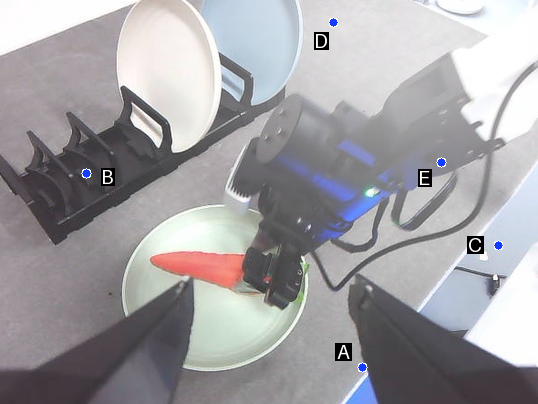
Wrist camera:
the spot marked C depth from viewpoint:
1439 mm
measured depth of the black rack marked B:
552 mm
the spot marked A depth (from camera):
427 mm
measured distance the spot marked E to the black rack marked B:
445 mm
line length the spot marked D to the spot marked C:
1030 mm
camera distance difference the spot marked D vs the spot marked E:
553 mm
